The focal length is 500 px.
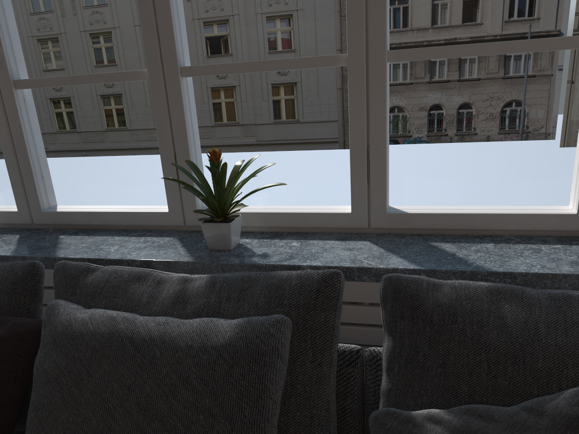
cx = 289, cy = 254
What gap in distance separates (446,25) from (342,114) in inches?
520

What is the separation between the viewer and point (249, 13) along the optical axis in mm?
53743

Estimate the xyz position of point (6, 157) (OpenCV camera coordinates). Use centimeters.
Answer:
(-112, -39, 198)

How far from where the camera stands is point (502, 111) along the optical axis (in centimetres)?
4902

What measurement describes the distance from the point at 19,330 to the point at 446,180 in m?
46.6

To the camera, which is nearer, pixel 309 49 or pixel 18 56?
pixel 18 56

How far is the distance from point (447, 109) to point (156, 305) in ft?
180

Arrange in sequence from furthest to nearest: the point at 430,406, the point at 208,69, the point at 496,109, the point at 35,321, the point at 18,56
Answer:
the point at 496,109 > the point at 18,56 > the point at 208,69 > the point at 35,321 > the point at 430,406

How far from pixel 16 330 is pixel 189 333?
499 millimetres

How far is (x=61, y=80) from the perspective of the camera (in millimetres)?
1820

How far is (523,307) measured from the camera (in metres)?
1.07

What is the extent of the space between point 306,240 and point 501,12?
5427cm

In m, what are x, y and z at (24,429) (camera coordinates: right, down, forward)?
(-0.76, 0.50, 1.42)

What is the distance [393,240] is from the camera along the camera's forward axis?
162cm

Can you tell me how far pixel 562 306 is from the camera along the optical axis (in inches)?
41.7

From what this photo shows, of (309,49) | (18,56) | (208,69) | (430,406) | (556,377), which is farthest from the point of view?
(309,49)

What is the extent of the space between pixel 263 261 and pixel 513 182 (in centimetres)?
4504

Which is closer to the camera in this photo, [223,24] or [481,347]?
[481,347]

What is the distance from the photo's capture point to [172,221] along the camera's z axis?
189 cm

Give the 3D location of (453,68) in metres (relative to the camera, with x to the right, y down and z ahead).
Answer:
(16.48, -18.72, 50.17)

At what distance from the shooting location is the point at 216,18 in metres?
54.5

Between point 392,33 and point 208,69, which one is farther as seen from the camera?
point 392,33

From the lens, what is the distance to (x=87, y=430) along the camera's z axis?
44.9 inches
